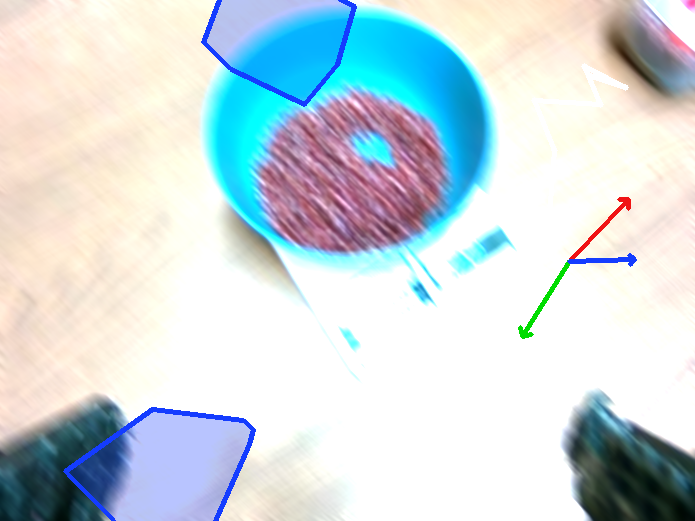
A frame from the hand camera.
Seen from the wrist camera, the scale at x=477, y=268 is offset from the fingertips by 8.8cm right.
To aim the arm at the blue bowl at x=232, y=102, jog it 7.6cm left and 3.3cm up.
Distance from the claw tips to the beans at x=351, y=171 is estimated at 24.7cm.
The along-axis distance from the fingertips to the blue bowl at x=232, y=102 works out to 23.5cm.
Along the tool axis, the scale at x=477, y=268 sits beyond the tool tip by 23.3cm.
